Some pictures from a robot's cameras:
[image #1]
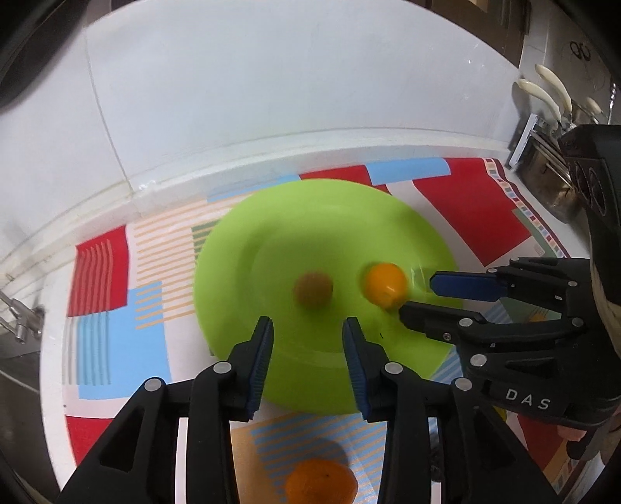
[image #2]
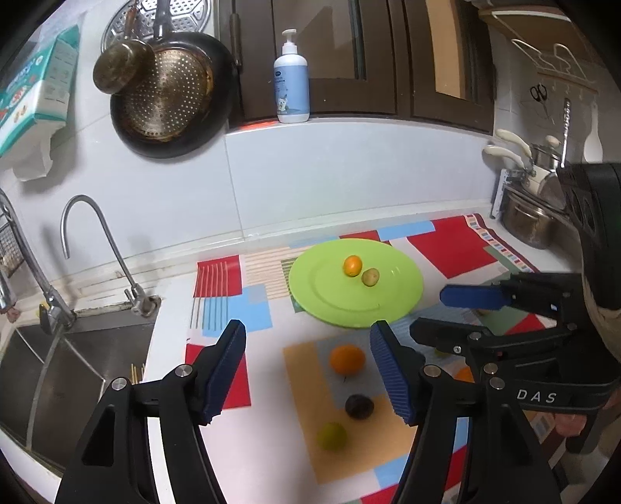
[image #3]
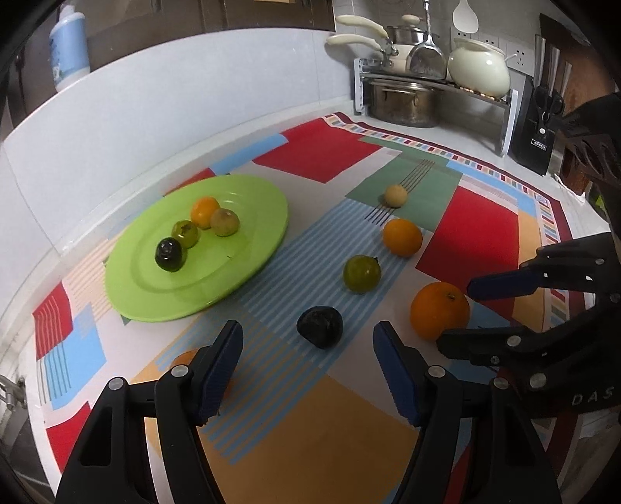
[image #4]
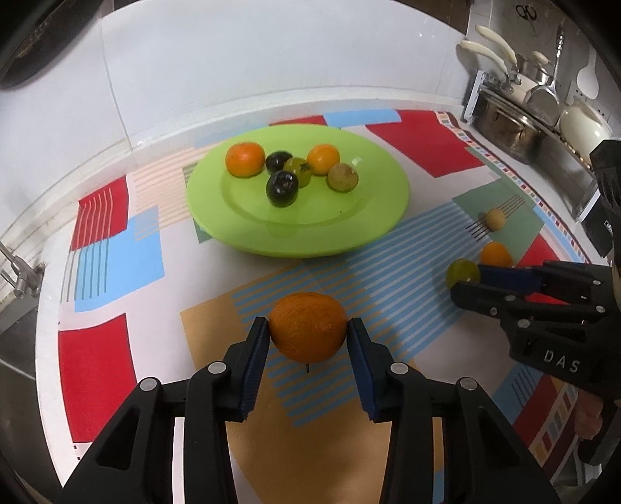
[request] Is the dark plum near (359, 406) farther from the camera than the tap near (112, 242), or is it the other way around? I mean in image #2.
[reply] The tap
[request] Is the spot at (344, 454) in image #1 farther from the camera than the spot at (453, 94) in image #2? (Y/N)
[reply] N
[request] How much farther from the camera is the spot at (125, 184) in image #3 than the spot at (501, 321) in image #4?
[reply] 16.0 cm
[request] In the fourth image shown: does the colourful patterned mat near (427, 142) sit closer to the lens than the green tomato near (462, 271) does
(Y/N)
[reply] N
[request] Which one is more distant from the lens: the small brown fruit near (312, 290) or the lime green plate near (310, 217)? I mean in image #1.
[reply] The lime green plate
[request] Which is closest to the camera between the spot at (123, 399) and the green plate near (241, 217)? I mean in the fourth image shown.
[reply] The spot at (123, 399)
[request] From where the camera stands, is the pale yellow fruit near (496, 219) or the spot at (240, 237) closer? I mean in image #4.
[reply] The spot at (240, 237)
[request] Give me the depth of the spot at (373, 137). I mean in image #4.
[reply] Roughly 30.6 cm
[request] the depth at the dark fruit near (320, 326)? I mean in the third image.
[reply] Roughly 13.6 cm
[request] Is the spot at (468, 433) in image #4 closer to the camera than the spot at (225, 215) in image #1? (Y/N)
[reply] Y
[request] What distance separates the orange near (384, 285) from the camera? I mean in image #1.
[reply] Roughly 16.6 cm
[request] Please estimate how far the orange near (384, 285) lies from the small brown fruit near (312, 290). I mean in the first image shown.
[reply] Roughly 5.2 cm
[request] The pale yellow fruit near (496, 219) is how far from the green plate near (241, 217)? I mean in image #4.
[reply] Roughly 25.9 cm
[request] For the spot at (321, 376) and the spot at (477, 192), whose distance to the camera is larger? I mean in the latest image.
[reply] The spot at (477, 192)
